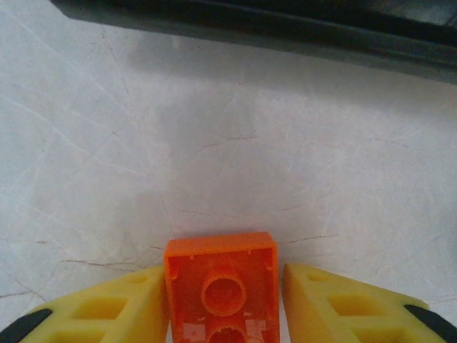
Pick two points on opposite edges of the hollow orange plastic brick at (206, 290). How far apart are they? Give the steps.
True size ≈ 3.1 cm
Edge pixels: (167, 292), (277, 287)
Size in pixels = √((277 − 167)² + (292 − 287)²) = 110 px
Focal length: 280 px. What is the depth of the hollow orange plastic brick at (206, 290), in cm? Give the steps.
Depth = focal length × true size / size in pixels = 280 × 3.1 / 110 = 7.9 cm
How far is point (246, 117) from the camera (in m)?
0.09
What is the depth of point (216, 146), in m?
0.09
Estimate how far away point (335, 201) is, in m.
0.09
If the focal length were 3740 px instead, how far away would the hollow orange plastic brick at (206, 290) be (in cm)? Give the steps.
Depth = focal length × true size / size in pixels = 3740 × 3.1 / 110 = 105.4 cm
